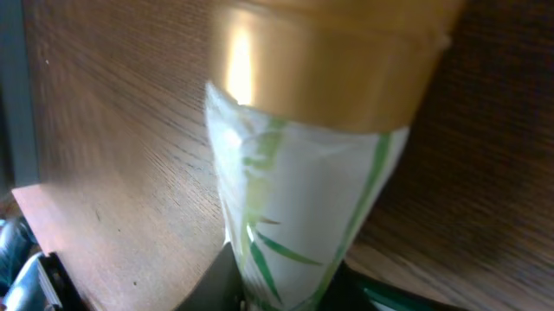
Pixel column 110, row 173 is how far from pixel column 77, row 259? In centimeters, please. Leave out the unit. 19.7
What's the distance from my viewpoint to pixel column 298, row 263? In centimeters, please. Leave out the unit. 7.5
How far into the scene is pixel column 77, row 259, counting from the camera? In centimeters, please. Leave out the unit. 34.5
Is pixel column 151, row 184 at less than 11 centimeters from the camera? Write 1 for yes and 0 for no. 0
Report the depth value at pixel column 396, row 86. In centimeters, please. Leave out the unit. 8.1
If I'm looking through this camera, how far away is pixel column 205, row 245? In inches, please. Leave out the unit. 6.3
